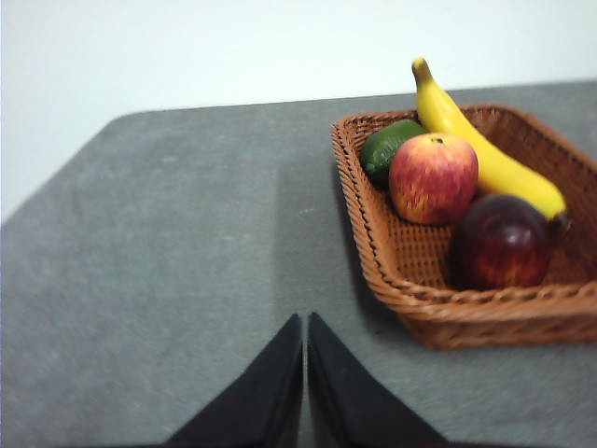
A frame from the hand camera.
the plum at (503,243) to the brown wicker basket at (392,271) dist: 71 mm
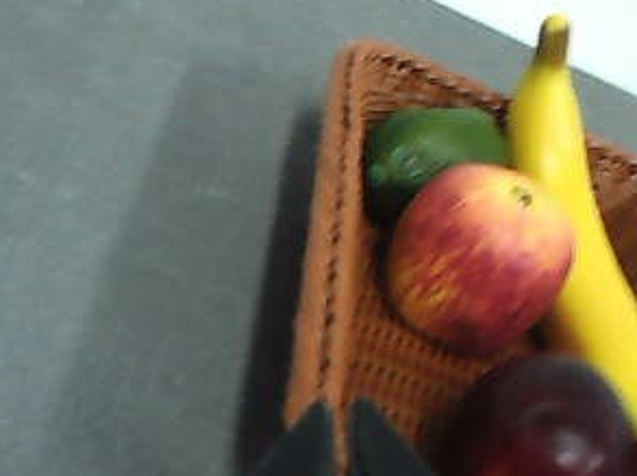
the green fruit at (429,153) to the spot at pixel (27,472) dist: 211 mm
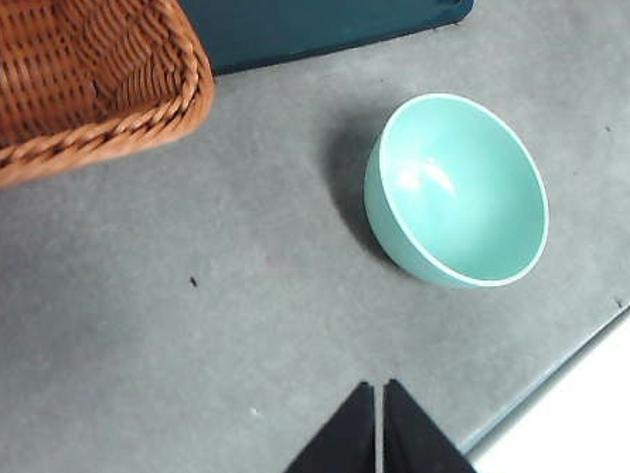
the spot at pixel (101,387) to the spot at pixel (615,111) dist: 474 mm
